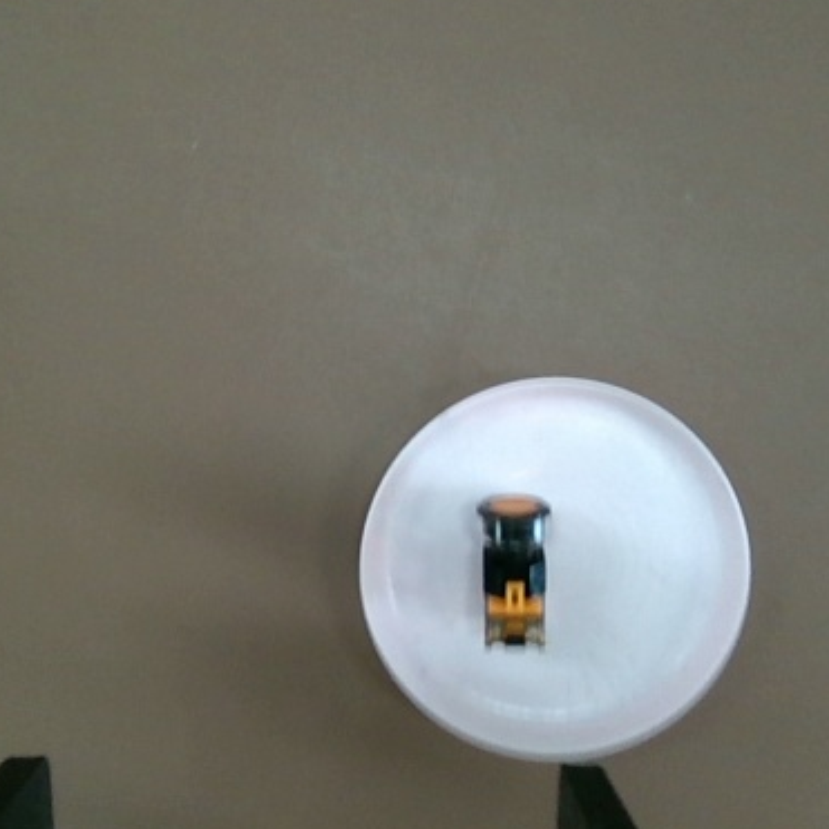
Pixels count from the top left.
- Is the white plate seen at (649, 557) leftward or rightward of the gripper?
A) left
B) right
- B)
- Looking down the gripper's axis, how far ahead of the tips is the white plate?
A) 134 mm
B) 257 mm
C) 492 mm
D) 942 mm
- B)
